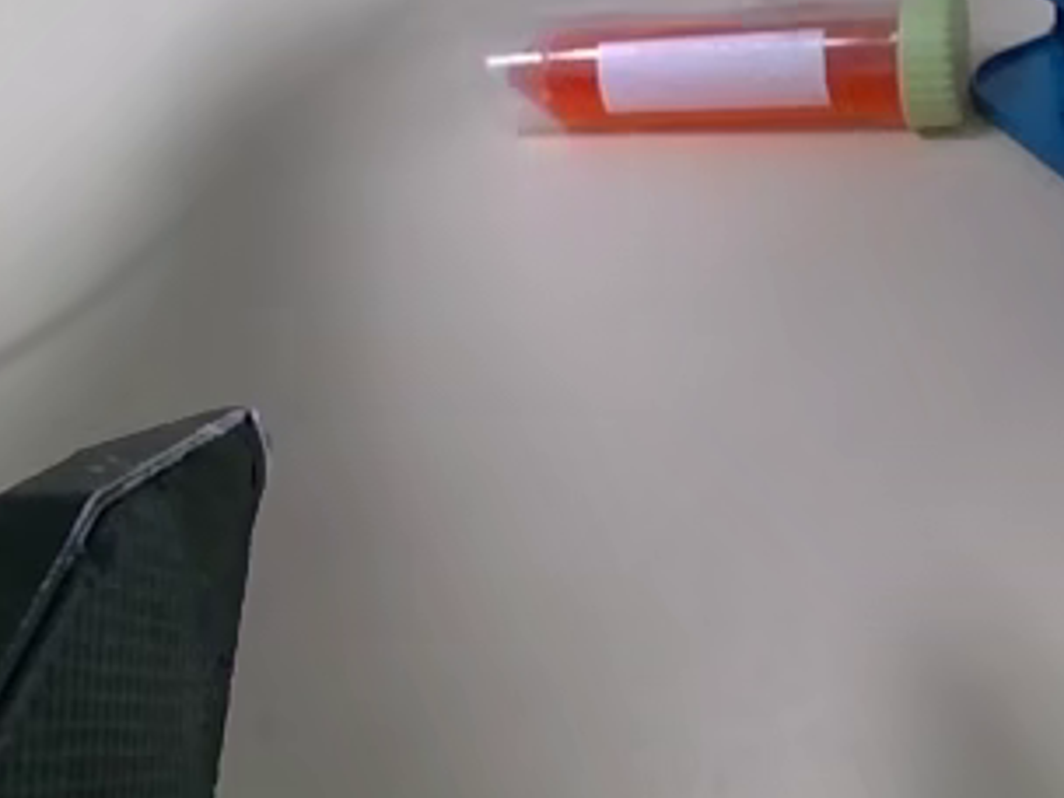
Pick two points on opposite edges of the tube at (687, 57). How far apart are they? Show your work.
Real size ≈ 11.4 cm
Endpoints: (491, 57), (971, 57)
Apparent size = 971 - 491 = 480 px
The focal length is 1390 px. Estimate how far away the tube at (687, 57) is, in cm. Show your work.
Distance from the camera = focal length · real size / apparent size = 1390 · 11.4 / 480 = 33.0 cm
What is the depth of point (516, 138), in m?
0.349
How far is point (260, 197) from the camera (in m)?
0.351
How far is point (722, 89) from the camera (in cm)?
32.2
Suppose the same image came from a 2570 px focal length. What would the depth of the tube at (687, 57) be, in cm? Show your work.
Distance from the camera = focal length · real size / apparent size = 2570 · 11.4 / 480 = 61.0 cm
